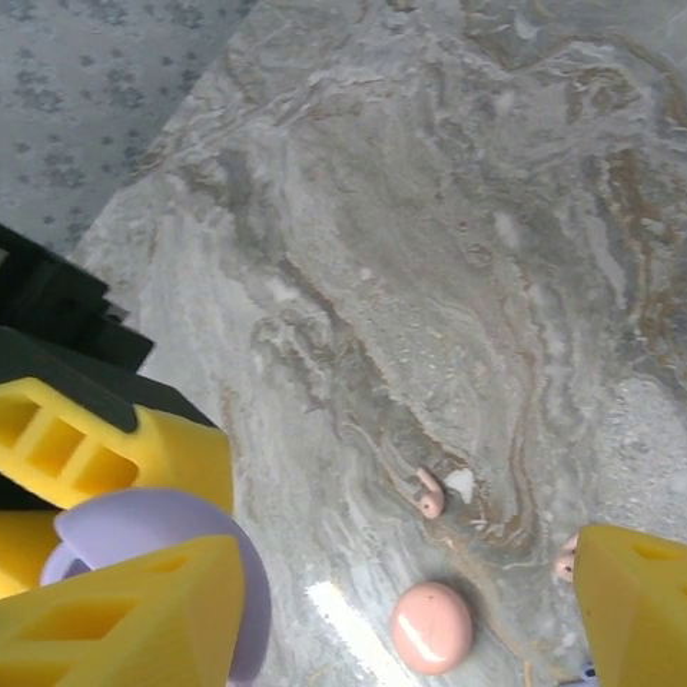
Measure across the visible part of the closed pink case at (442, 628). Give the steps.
Real size: about 4.8 cm
Opposite edges: (391, 628), (473, 628)
Size in pixels = 473 - 391 = 82 px
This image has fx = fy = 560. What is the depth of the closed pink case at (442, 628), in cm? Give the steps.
Depth = focal length * real size / size in pixels = 560 * 4.8 / 82 = 32.8 cm
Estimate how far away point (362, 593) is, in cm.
36.3
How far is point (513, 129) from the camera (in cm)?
42.3
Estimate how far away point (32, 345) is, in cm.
11.9
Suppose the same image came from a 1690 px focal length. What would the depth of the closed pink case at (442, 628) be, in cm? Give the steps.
Depth = focal length * real size / size in pixels = 1690 * 4.8 / 82 = 98.9 cm
